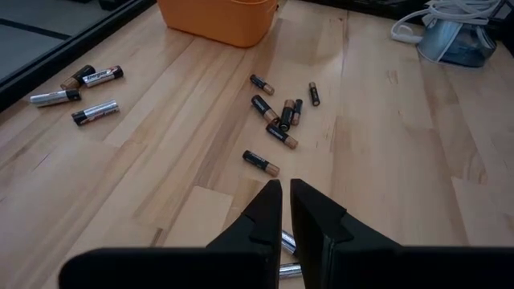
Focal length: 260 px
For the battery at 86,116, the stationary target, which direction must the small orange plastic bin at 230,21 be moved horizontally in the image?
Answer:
Left.
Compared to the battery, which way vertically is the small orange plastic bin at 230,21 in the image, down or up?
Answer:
Up.
